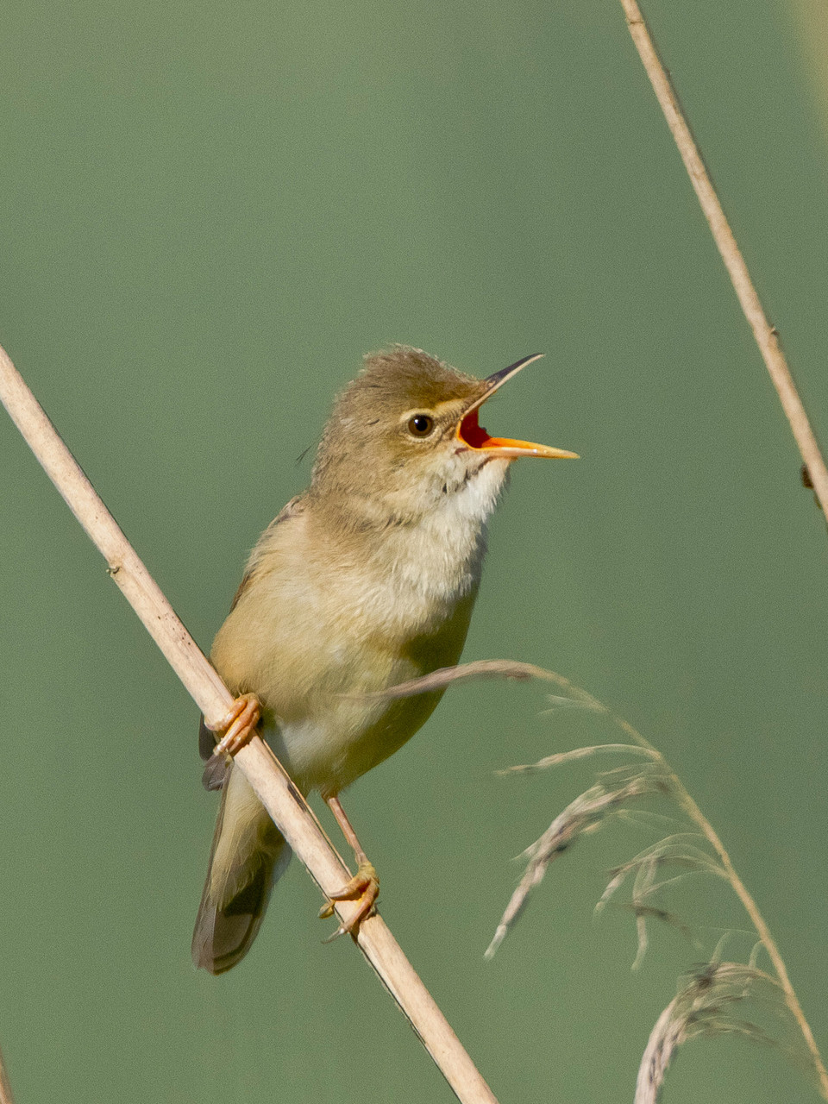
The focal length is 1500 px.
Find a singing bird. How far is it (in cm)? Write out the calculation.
Pixel: (351, 615)
Opposite edges: (210, 969), (448, 367)
Apparent size = √((448 - 210)² + (969 - 367)²) = 647 px
Physical size ≈ 11.8 cm
Distance from the camera = focal length · physical size / apparent size = 1500 · 11.8 / 647 = 27.4 cm
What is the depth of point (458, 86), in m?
0.328
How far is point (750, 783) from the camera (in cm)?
27.9
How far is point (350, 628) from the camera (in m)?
0.265
